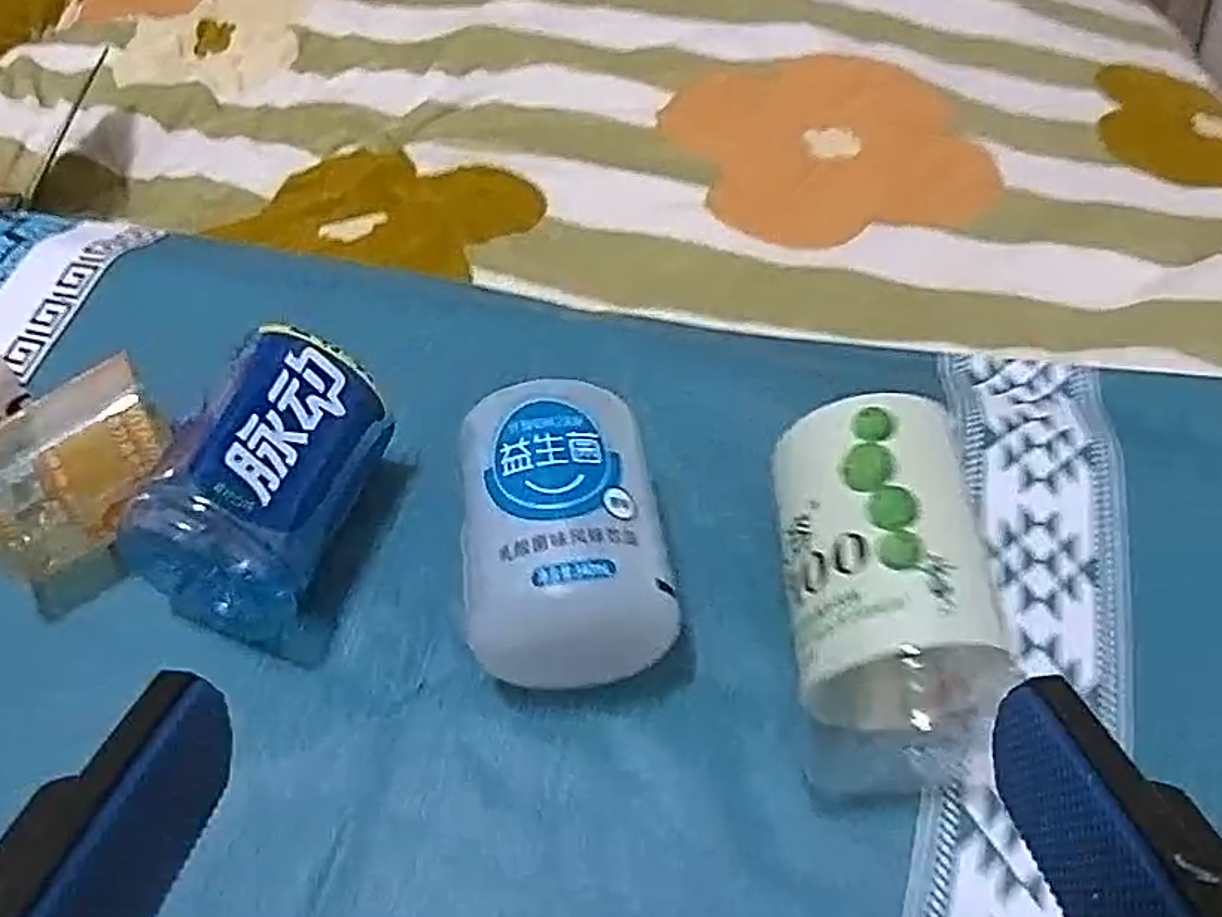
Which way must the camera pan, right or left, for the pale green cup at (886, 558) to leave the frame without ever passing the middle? left
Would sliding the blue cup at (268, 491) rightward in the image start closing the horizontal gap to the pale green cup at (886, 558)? yes
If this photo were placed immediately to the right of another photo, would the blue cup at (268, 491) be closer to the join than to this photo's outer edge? yes
